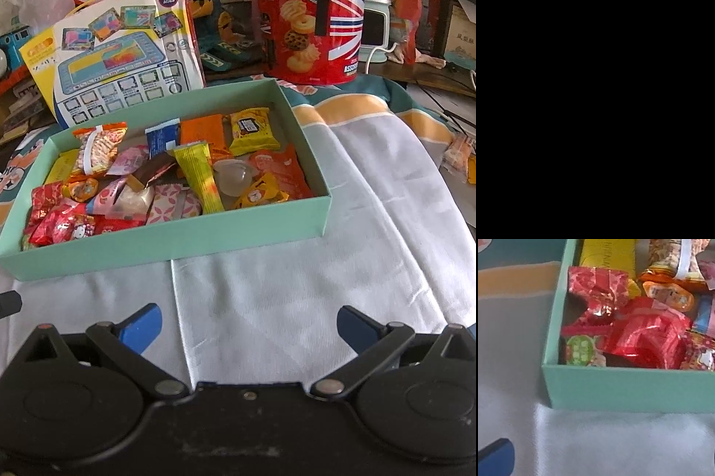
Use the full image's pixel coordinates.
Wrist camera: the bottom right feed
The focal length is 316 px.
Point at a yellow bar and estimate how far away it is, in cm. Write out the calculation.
Pixel: (610, 250)
Edges: (581, 250), (635, 258)
Apparent size = √((635 − 581)² + (258 − 250)²) = 55 px
True size ≈ 6.0 cm
Distance = focal length × true size / apparent size = 316 × 6.0 / 55 = 34.5 cm
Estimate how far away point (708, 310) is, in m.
0.280
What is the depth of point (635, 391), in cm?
22.0
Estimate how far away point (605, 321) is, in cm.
26.9
